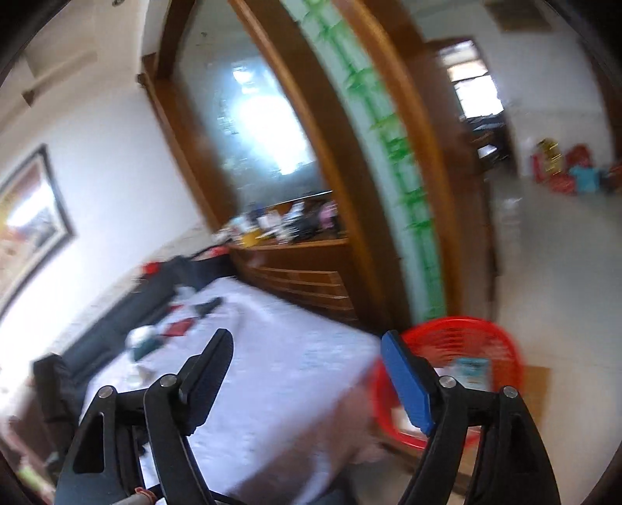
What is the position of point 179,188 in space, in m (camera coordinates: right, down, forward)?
(-1.115, -0.709, 1.800)

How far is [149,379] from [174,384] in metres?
0.726

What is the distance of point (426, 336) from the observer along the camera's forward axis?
0.343 meters

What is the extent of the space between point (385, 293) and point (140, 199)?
199.8 centimetres

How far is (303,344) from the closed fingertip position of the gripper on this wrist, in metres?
0.365

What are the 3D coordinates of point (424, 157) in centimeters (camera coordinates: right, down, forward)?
(19.9, -19.0, 33.8)

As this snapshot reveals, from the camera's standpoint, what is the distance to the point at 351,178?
0.553m

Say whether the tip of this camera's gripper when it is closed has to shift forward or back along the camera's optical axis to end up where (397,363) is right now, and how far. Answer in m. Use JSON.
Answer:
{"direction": "back", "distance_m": 0.029}

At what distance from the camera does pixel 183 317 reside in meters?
0.885

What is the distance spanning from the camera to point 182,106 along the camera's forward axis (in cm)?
120.6

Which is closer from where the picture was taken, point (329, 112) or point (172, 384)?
point (172, 384)

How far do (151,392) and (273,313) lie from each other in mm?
564

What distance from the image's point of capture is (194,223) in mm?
1938

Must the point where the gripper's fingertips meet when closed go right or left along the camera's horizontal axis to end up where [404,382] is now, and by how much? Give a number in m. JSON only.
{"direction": "right", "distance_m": 0.042}

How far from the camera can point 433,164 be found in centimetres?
33.5

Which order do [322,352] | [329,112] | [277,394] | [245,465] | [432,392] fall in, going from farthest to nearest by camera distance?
1. [329,112]
2. [322,352]
3. [277,394]
4. [245,465]
5. [432,392]

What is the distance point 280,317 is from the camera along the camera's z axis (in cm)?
60.1

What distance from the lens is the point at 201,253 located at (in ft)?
5.718

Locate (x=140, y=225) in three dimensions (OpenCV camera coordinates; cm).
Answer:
(-140.6, -36.9, 164.3)

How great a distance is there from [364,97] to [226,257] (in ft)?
4.605

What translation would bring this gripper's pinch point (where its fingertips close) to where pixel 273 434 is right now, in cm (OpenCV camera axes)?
(-5.3, 22.2, 17.8)

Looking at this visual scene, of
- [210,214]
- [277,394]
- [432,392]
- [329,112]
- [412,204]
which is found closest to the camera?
[432,392]

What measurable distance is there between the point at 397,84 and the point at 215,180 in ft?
4.718

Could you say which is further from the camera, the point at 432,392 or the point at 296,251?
the point at 296,251

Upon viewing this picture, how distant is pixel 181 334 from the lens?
744mm

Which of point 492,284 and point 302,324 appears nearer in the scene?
point 302,324

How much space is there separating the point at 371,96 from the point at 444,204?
323 mm
